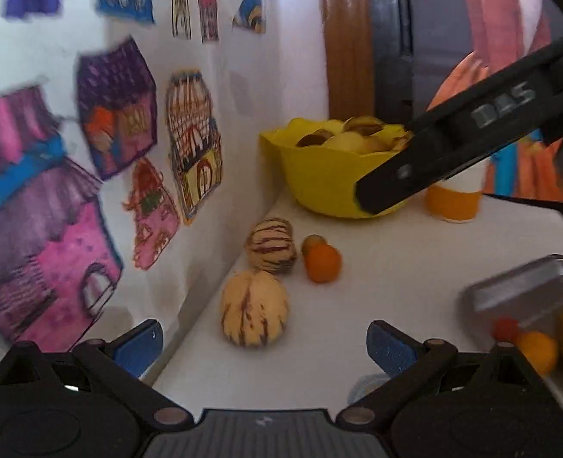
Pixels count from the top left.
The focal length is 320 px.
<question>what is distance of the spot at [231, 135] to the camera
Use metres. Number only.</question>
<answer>0.288</answer>
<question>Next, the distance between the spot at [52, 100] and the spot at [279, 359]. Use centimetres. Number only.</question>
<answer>19.9</answer>
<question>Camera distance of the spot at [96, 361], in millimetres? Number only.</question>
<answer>76</answer>
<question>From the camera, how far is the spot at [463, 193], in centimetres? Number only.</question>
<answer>35.2</answer>
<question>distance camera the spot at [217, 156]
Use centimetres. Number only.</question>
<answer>25.6</answer>
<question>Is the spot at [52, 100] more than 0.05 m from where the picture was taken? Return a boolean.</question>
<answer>true</answer>
